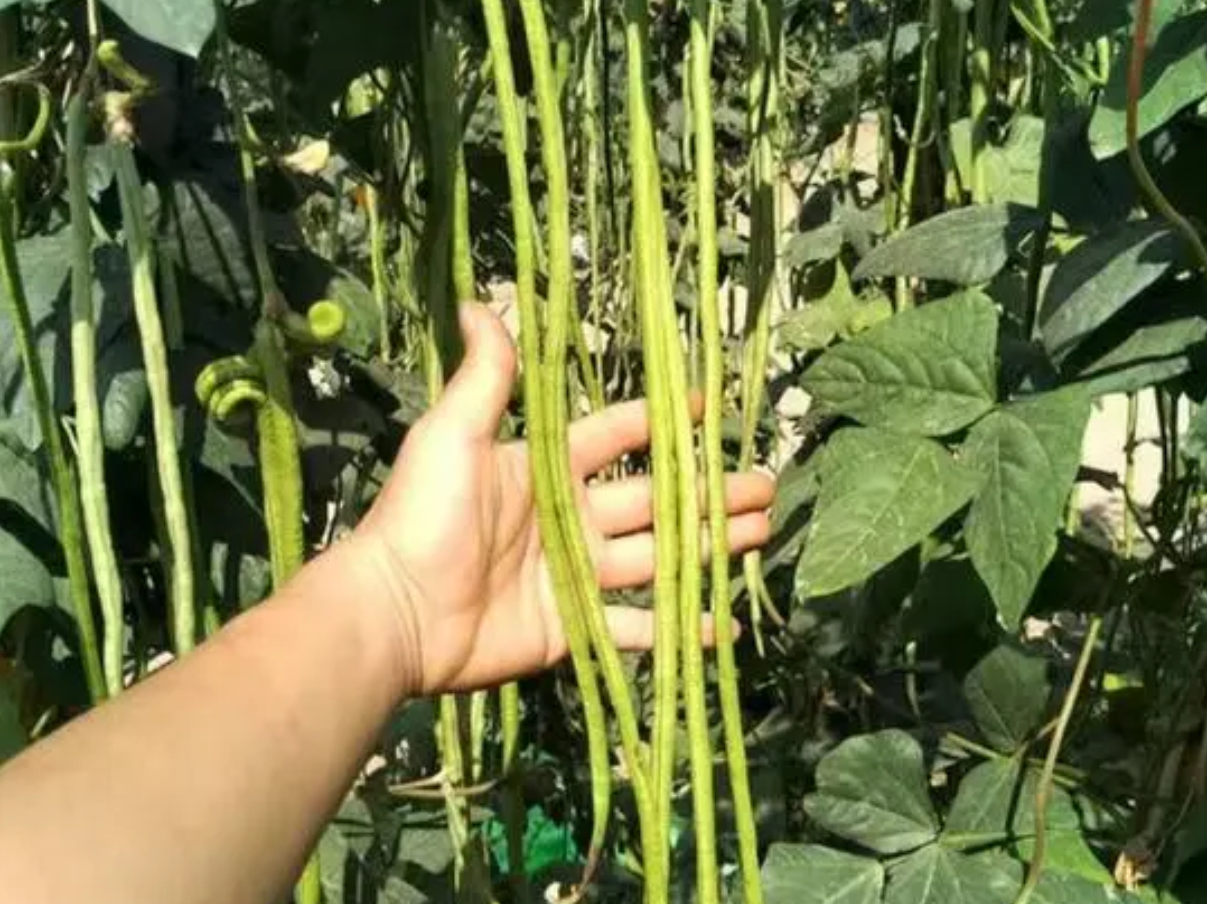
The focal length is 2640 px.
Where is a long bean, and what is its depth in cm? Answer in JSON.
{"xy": [88, 394], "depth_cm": 126.7}
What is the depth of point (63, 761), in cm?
120.2
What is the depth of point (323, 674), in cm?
135.2
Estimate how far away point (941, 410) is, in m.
1.452
